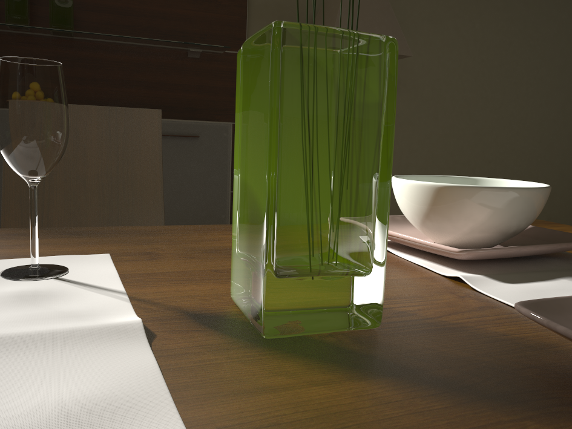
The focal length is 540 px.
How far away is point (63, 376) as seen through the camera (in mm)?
353

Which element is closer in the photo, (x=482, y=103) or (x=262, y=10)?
(x=262, y=10)

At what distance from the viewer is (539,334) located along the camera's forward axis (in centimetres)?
47

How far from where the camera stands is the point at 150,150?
134cm

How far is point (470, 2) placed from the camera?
3.63m

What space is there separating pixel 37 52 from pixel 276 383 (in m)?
2.88

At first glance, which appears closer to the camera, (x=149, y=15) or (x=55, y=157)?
(x=55, y=157)

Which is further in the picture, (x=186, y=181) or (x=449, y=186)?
(x=186, y=181)

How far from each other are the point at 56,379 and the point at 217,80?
2.89 metres

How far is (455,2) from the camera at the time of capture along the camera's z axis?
3.59m

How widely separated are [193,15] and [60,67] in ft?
8.57

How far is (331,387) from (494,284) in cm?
34

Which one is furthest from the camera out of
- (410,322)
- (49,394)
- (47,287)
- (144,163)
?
(144,163)

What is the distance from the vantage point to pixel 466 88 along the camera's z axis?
3716mm

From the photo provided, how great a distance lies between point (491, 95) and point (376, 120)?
3.71 m

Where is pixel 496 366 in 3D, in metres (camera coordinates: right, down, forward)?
(0.16, 0.11, 0.40)

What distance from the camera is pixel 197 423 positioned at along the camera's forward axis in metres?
0.31

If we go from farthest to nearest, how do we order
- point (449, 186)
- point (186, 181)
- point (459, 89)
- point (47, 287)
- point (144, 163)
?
point (459, 89) → point (186, 181) → point (144, 163) → point (449, 186) → point (47, 287)

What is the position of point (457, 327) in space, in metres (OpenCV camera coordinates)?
(0.16, 0.10, 0.49)

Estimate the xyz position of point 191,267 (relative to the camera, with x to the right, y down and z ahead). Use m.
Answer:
(-0.12, 0.07, 0.67)

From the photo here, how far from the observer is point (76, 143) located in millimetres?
1283

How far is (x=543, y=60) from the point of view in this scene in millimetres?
3905

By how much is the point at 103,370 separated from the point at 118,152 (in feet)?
3.35
